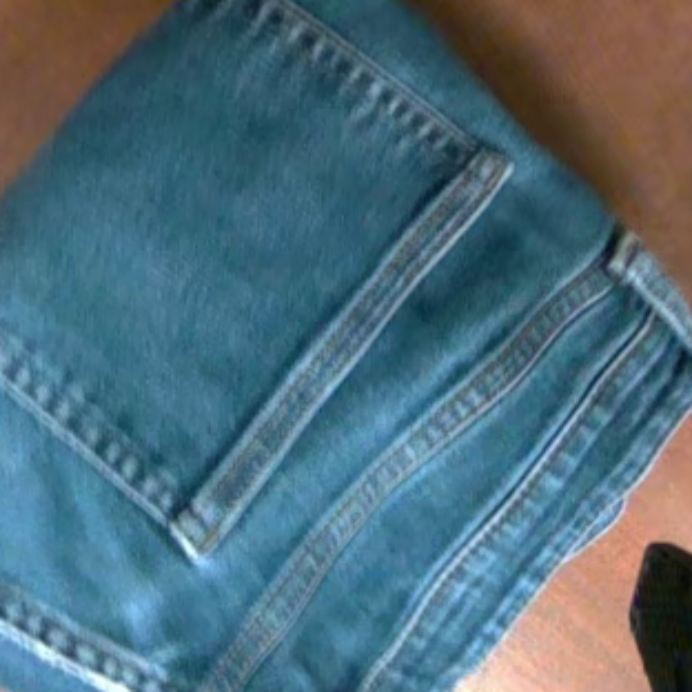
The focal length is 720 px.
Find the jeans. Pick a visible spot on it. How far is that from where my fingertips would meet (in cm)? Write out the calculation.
Where the fingertips would meet: at (283, 586), depth ≈ 9.5 cm
Jeans: at (280, 387), depth ≈ 21.2 cm
Ahead = object depth - fingertip depth = 21.2 - 9.5 = 11.7 cm
Right of the fingertips ≈ -0.2 cm
Down from the fingertips ≈ -1.7 cm
Distance = sqrt(ahead^2 + right^2 + down^2) = sqrt(11.7^2 + (-0.2)^2 + (-1.7)^2) = 11.8 cm
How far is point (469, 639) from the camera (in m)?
0.242
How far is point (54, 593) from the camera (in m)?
0.208
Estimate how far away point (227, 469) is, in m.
0.213
